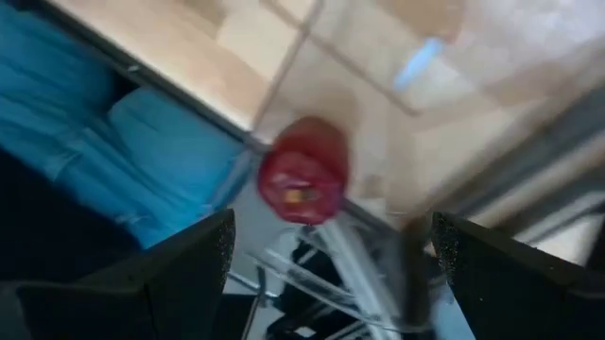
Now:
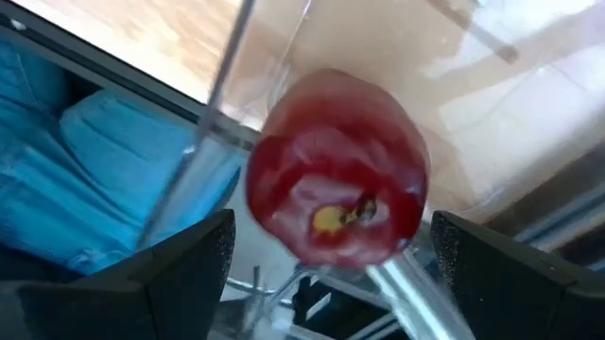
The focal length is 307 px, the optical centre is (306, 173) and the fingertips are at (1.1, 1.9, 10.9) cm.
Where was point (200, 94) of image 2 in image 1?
[244, 124]
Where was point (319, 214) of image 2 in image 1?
[290, 193]
